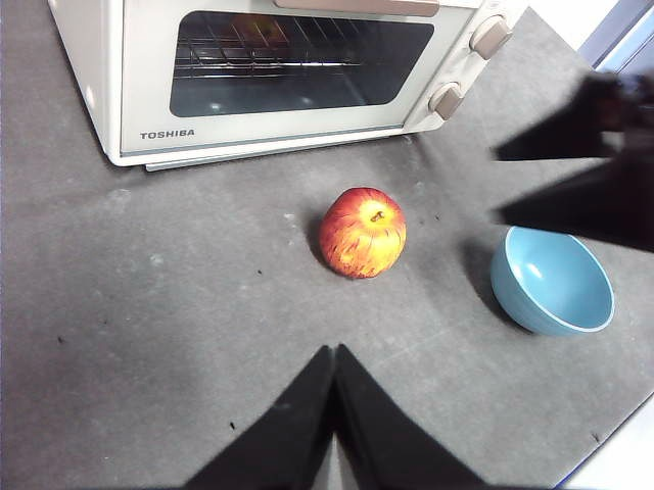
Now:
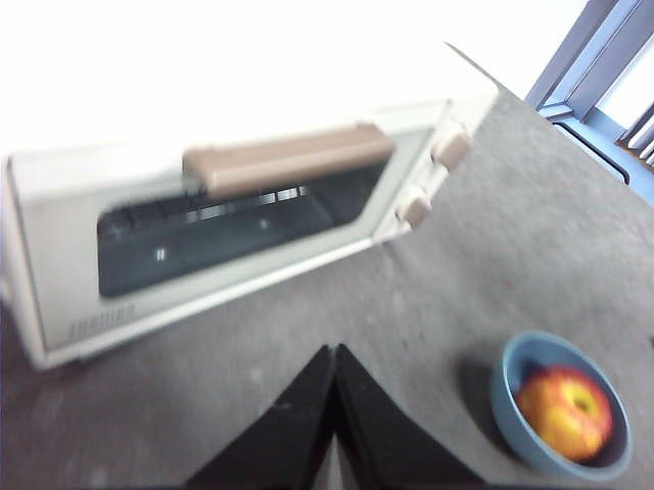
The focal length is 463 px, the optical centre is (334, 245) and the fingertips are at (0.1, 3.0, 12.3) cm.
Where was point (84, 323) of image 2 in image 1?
[153, 134]
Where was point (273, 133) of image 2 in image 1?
out of view
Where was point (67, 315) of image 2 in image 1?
[142, 123]
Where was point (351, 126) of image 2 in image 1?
out of view
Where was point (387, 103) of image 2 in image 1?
out of view
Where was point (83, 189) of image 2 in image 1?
out of view
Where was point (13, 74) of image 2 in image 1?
out of view
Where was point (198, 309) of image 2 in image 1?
[244, 154]
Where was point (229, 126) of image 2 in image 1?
out of view
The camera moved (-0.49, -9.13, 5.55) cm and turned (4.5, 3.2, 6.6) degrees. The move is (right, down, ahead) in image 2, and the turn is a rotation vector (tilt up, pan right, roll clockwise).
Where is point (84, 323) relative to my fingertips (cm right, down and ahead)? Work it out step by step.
Match in image 1: (153, 134)
Lens distortion: small
Corrected for the turn = (153, 134) rotated by (-4.5, -3.2, -6.6) degrees = (116, 193)
Shift in y = 193 − 323 = -130 px
Pixels from centre = 193 − 245 = -52 px
Depth = (focal length × move down − pixels from centre × move ahead) ÷ shift = (463 × (-9.13) − (-52) × 5.55) ÷ (-130) = (-4227.19 − (-288.6)) ÷ (-130) = -3938.59 ÷ (-130) = 30.3 cm
Right of the camera = (x − centre x) × depth ÷ focal length = (84 − 334) × 30.3 ÷ 463 = -16.4 cm
Down from the camera = (y − centre y) × depth ÷ focal length = (323 − 245) × 30.3 ÷ 463 = 5.1 cm
From the fingertips = (right, down, depth) − fingertips = (-16.4, 5.1, 30.3) − (0.1, 3.0, 12.3) = (-16.5, 2.1, 18.0) cm
Between the fingers? no
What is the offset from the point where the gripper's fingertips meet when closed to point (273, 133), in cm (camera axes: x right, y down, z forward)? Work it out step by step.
Match in image 1: out of view, so can't triangulate
Depth by eye ≈ 26.2 cm
Right of the camera = (x − centre x) × depth ÷ focal length = (273 − 334) × 26.2 ÷ 463 = -3.5 cm
Down from the camera = (y − centre y) × depth ÷ focal length = (133 − 245) × 26.2 ÷ 463 = -6.3 cm
From the fingertips = (right, down, depth) − fingertips = (-3.5, -6.3, 26.2) − (0.1, 3.0, 12.3) = (-3.6, -9.3, 13.9) cm
Between the fingers? no
